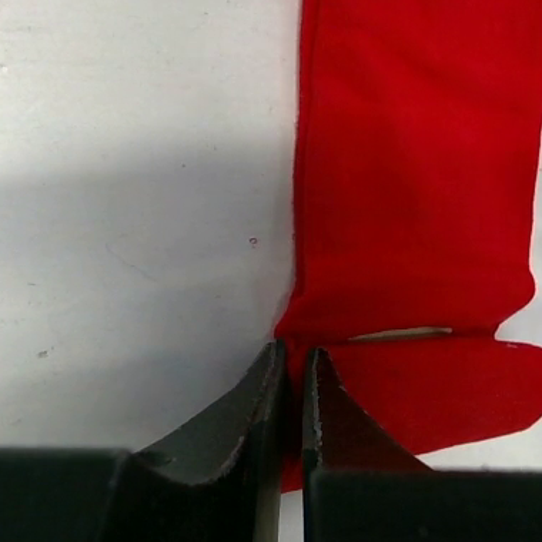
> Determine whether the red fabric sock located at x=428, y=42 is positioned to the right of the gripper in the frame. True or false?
True.
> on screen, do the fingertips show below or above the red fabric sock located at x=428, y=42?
Below.
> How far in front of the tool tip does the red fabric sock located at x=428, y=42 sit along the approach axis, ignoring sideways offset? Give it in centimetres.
Roughly 6.9 centimetres.
